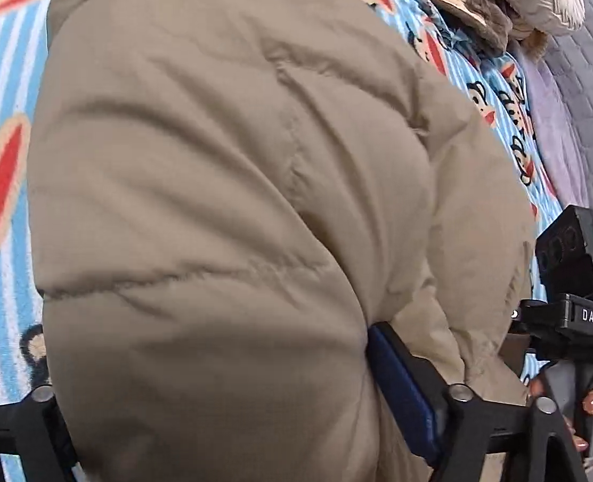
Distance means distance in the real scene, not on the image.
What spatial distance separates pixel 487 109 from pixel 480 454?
0.470 meters

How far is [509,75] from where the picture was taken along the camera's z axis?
1.329 ft

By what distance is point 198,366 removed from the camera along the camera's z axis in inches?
2.73

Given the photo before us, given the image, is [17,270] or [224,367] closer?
[224,367]

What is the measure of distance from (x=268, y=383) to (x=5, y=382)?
0.134 metres

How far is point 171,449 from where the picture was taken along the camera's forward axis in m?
0.065

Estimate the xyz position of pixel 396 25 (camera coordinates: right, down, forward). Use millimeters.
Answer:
(118, -234, 295)

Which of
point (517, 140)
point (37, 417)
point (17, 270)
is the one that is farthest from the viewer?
point (517, 140)

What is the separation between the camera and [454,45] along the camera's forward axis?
406 millimetres

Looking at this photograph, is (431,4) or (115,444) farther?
(431,4)

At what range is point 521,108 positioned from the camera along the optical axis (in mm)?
414

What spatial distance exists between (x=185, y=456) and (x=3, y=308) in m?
0.117

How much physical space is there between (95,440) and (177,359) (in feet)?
0.116

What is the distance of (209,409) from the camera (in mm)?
69

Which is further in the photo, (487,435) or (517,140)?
(517,140)

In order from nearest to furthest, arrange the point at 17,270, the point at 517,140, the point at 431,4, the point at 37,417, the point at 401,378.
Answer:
the point at 37,417 < the point at 401,378 < the point at 17,270 < the point at 431,4 < the point at 517,140

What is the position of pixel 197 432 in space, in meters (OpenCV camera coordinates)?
(-0.022, 0.047, 0.067)

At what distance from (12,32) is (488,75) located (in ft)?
1.860

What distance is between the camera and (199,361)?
0.069m

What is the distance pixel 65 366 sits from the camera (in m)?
0.062

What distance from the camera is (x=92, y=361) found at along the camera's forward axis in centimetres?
6.3

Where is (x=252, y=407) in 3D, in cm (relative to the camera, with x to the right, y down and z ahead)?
(-1.0, 4.1, 7.2)

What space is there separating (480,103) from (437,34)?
113 millimetres
